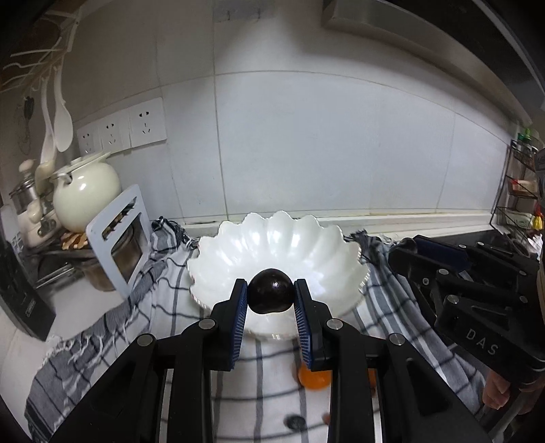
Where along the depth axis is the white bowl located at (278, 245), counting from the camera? Looks like 430 millimeters.
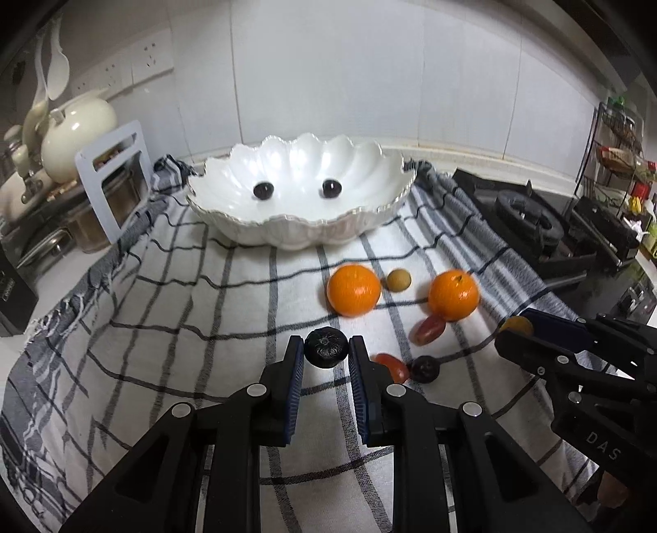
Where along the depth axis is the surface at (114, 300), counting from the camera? Looks like 206 millimeters.
